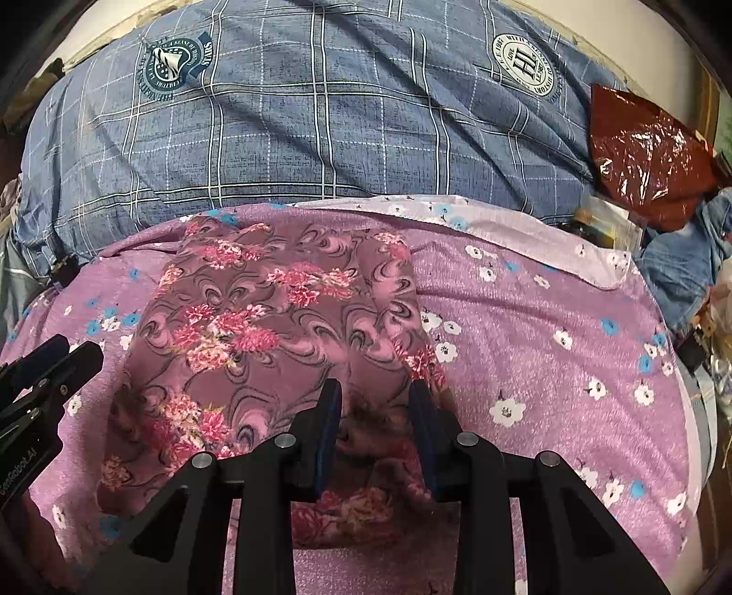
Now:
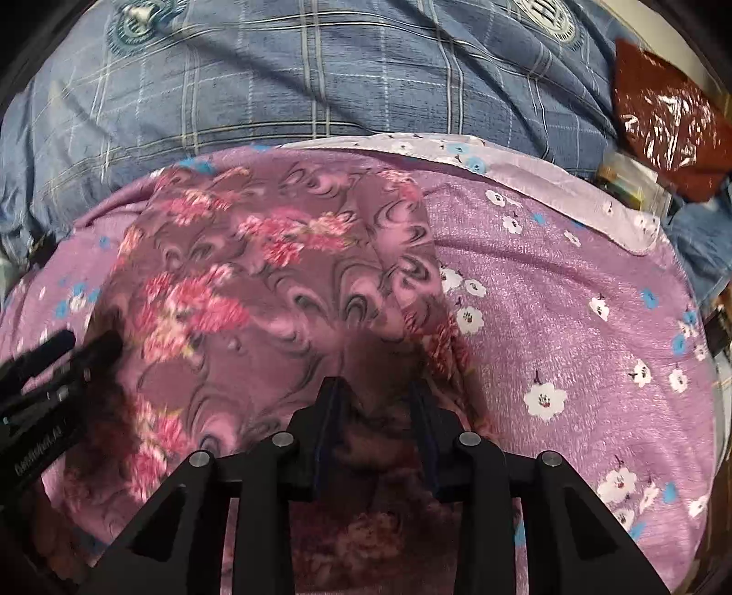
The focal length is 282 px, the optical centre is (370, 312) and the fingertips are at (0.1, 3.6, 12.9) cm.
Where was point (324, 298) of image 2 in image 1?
[335, 328]
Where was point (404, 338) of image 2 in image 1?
[393, 359]
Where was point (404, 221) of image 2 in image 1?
[394, 275]
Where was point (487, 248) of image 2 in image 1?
[463, 295]
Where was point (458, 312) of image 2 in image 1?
[437, 346]
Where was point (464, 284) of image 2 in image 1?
[443, 325]
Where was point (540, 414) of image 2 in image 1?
[503, 422]
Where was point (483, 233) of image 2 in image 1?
[459, 283]
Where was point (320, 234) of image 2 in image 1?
[330, 285]
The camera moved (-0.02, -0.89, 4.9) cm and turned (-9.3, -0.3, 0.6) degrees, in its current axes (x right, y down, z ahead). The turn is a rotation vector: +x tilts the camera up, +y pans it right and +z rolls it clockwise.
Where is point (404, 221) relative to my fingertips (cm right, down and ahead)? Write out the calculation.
In image 1: (394, 275)
Lens distortion: small
Without the rotation = (394, 275) rotated by (9.3, 0.3, -0.6) degrees = (396, 227)
Parallax in x = 396 - 404 = -8 px, too small to triangulate
Depth: about 15.1 cm
Right of the camera: about 1.9 cm
Down from the camera: about -5.1 cm
Offset = (right, down, depth) - fingertips = (1.9, -5.1, 15.1) - (0.1, 3.6, 12.9) = (1.8, -8.7, 2.2) cm
Between the fingers? no
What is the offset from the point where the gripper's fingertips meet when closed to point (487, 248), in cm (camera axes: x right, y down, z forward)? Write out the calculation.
In image 1: (463, 295)
Lens distortion: too large to triangulate
Depth: about 18.8 cm
Right of the camera: about 8.5 cm
Down from the camera: about -4.6 cm
Offset = (right, down, depth) - fingertips = (8.5, -4.6, 18.8) - (0.1, 3.6, 12.9) = (8.4, -8.2, 5.9) cm
Between the fingers? no
